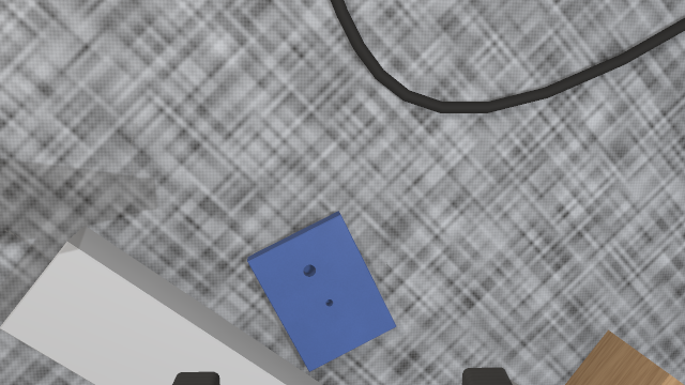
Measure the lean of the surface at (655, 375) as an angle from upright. 0°.
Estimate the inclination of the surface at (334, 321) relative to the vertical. 90°.
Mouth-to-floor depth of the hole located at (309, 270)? 0.7cm.
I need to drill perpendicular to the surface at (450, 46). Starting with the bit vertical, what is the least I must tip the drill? 0°.
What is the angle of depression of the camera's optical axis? 75°.
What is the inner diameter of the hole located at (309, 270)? 0.7cm.
